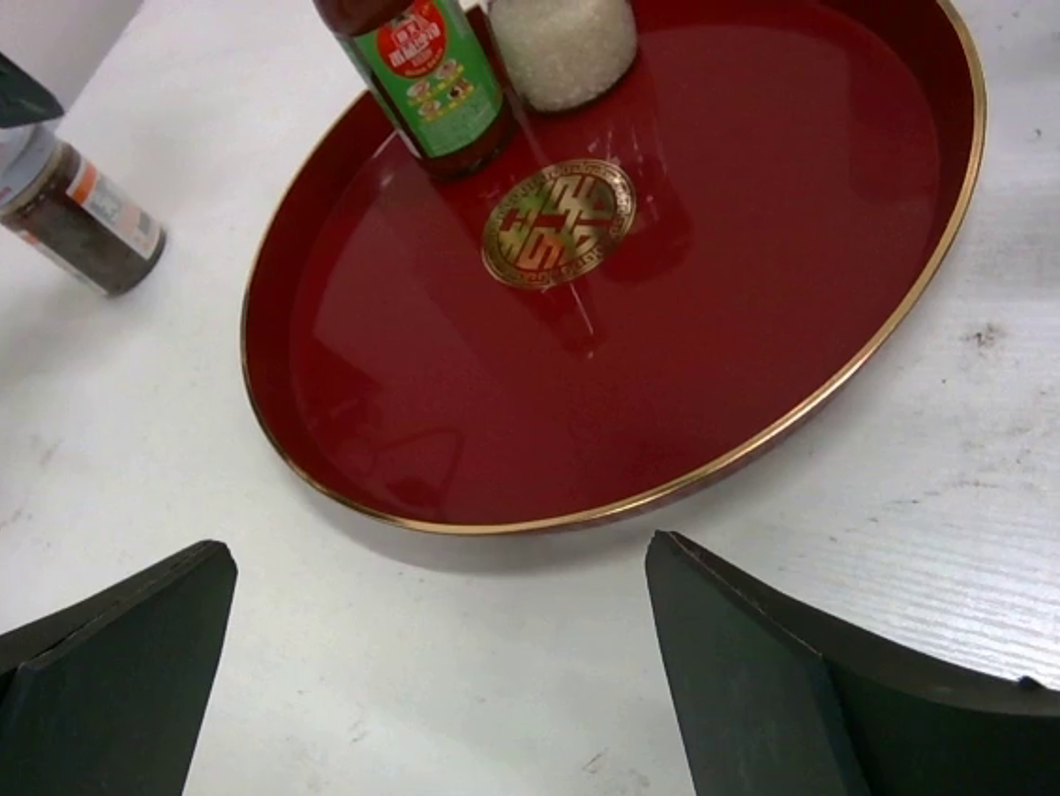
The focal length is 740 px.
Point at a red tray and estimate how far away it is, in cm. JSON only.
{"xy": [760, 282], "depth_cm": 25.7}
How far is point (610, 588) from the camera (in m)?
0.238
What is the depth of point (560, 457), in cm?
26.2
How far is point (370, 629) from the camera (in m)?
0.273
